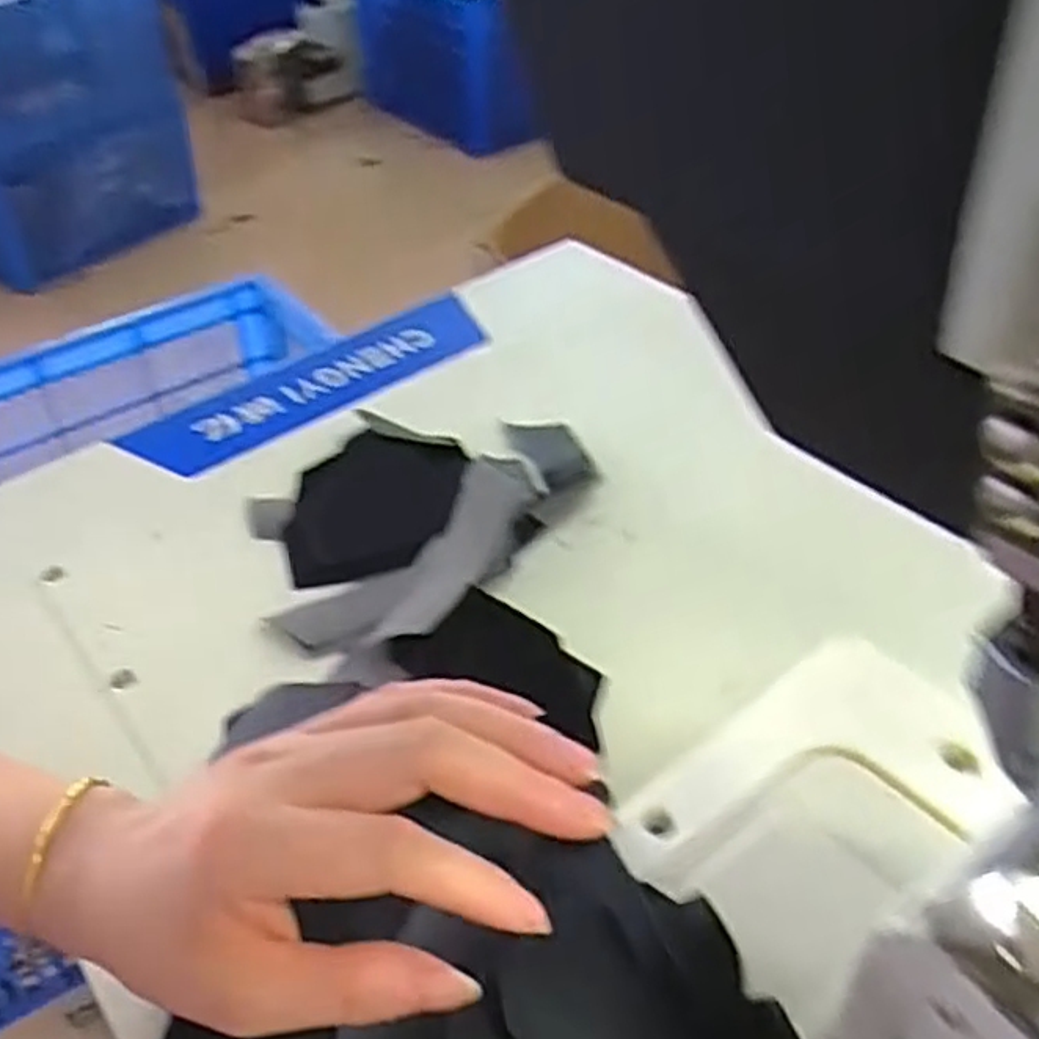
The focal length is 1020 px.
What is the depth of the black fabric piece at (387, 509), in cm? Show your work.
Edge pixels: (292, 506), (453, 506)
Physical size ≈ 8.9 cm
Size in pixels = 453 − 292 = 161 px
Distance from the camera = focal length × physical size / size in pixels = 1020 × 8.9 / 161 = 56.4 cm
